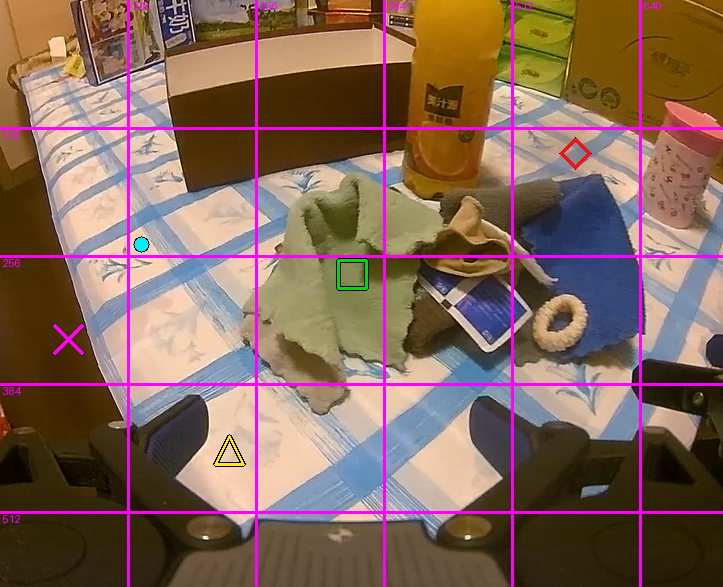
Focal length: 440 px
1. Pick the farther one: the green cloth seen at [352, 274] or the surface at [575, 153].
surface at [575, 153]
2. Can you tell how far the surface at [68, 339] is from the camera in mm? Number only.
991
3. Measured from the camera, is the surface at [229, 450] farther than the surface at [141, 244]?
no
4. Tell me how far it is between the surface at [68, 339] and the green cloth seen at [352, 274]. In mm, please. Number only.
1019
